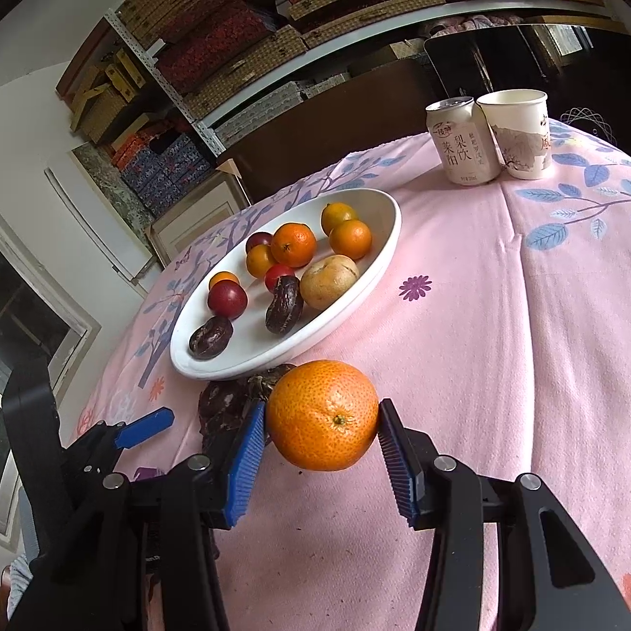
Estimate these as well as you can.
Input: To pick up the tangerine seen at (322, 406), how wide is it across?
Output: Measured across, the tangerine seen at (322, 406) comes to 4 cm.
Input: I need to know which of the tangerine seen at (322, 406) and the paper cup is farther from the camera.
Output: Of the tangerine seen at (322, 406) and the paper cup, the camera is farther from the paper cup.
